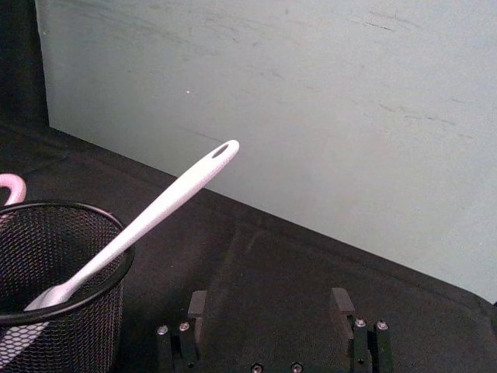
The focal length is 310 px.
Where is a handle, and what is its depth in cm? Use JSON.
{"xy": [206, 169], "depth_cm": 16.5}
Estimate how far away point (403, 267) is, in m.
0.38
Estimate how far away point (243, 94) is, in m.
0.68
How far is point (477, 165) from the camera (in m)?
0.60
